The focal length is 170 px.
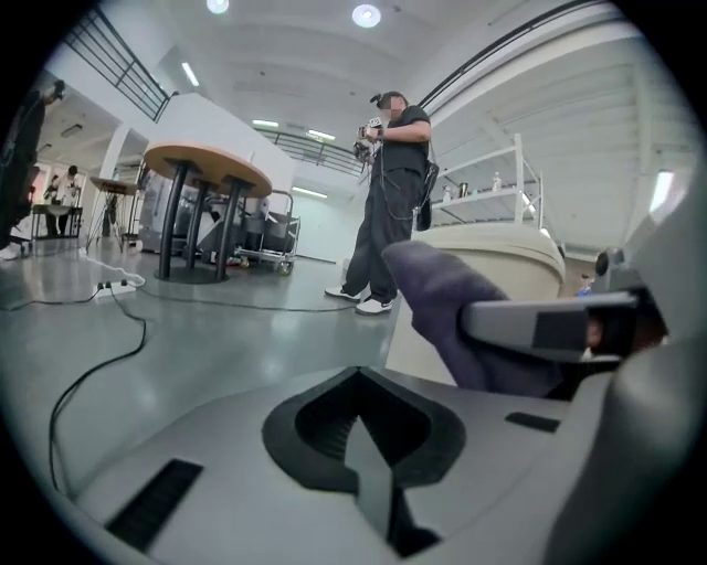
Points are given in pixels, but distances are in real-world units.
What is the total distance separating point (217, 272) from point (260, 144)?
10.453ft

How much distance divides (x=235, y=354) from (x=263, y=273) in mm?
1420

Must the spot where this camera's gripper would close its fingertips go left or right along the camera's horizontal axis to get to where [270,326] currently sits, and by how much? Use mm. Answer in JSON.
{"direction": "left", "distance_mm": 354}

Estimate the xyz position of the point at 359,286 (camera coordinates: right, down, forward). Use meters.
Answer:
(0.031, 0.013, 1.299)

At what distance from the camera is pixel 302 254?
557.2 centimetres

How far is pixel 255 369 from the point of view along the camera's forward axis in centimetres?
37.0

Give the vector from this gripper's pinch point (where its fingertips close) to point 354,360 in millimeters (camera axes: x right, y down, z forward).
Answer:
(-13, 202, 421)

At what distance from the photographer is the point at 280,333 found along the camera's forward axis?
585 mm

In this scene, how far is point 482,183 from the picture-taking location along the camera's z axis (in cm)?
151.4

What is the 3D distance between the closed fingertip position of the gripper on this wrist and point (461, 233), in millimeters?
227

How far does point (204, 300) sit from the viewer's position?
644mm

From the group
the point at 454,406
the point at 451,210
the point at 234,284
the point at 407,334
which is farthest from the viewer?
the point at 451,210

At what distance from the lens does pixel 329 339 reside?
0.639 m

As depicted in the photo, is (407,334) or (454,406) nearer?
(454,406)

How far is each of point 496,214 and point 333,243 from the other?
5.097m

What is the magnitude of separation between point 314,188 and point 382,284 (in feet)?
16.772

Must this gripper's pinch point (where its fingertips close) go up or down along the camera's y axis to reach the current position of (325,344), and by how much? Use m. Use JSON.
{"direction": "down", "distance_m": 0.171}

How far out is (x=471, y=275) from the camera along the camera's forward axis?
107mm

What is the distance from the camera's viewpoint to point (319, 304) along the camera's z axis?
3.519 ft

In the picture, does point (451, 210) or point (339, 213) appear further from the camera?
point (339, 213)

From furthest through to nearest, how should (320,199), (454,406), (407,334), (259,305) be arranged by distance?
1. (320,199)
2. (259,305)
3. (407,334)
4. (454,406)

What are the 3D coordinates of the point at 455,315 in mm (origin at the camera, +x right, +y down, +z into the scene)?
(70, 21, 105)

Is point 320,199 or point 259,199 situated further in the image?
point 320,199

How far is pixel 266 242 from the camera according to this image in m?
2.327

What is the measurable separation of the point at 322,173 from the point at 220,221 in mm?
4006

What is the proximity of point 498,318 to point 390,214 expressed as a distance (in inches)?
43.15

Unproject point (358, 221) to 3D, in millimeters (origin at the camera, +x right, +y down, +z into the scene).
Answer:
(106, -2377, 5983)
